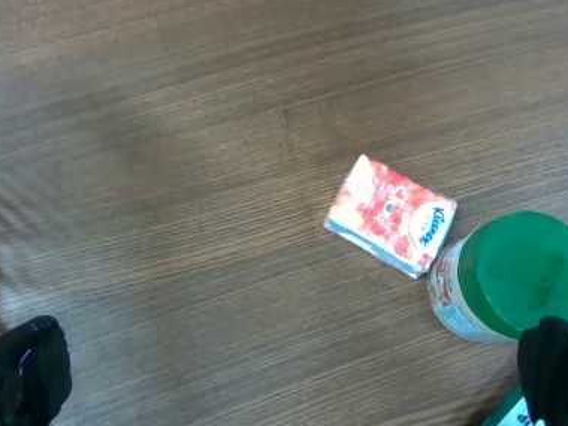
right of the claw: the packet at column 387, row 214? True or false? true
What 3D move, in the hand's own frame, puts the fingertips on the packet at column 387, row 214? right by 56 millimetres, down by 93 millimetres, forward by 200 millimetres
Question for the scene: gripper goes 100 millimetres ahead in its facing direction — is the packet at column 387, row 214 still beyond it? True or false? true
